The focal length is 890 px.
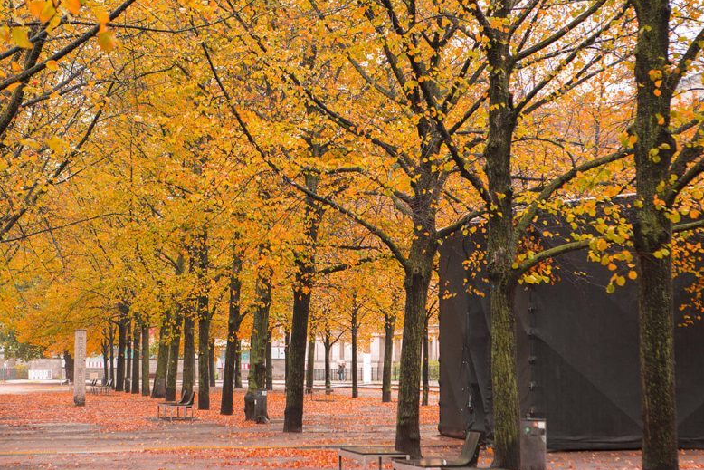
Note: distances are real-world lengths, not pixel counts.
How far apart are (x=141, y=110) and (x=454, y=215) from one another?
8787mm

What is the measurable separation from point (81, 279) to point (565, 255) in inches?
933

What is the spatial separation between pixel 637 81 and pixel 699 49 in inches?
30.0

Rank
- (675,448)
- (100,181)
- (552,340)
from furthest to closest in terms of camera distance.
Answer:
(100,181) → (552,340) → (675,448)

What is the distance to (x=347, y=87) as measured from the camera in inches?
789

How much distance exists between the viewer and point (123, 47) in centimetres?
1433

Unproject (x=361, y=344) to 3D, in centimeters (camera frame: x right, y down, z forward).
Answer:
(60, 701, 5737)

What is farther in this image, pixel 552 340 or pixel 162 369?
pixel 162 369

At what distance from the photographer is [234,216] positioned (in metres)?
21.7

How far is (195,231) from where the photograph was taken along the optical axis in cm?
2661

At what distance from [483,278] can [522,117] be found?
16.5 ft

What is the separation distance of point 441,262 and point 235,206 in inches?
210

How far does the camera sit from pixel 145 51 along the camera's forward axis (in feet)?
59.0

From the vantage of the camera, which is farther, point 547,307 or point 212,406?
point 212,406

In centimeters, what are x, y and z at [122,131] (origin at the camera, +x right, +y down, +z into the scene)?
(-514, -231, 1978)

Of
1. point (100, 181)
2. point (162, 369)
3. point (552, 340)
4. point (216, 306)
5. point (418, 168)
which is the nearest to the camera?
point (418, 168)

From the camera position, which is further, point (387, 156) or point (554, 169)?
point (554, 169)

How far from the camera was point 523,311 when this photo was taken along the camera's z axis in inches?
741

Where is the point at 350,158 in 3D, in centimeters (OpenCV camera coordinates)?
(-3, -151, 1775)

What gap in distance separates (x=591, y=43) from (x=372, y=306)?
27406 mm

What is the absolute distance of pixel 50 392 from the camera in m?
50.1

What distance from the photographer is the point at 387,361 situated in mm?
38701

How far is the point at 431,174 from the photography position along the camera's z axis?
50.3 feet
